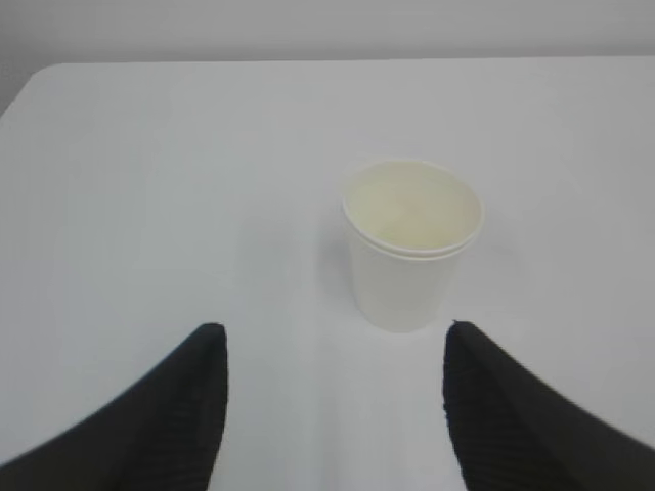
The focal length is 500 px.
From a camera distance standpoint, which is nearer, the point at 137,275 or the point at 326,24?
the point at 137,275

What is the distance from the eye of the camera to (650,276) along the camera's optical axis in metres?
0.33

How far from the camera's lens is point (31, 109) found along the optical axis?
477 millimetres

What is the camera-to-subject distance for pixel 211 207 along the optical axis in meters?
0.38

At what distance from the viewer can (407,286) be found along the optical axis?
256mm

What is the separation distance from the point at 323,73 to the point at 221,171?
7.07 inches

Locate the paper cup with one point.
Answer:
(411, 243)

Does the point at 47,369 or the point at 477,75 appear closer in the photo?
the point at 47,369

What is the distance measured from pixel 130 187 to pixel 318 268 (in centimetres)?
17.1

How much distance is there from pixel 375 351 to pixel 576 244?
0.547 ft

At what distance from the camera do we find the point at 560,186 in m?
0.39

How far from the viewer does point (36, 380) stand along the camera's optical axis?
28.3 centimetres

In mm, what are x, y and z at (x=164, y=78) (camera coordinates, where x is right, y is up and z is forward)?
(-167, 154, 518)

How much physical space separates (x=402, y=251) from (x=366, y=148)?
0.698ft

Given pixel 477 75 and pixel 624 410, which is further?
pixel 477 75

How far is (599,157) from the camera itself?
41.9cm

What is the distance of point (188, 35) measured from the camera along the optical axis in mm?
538

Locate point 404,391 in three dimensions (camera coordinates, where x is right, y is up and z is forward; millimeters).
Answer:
(42, -89, 276)
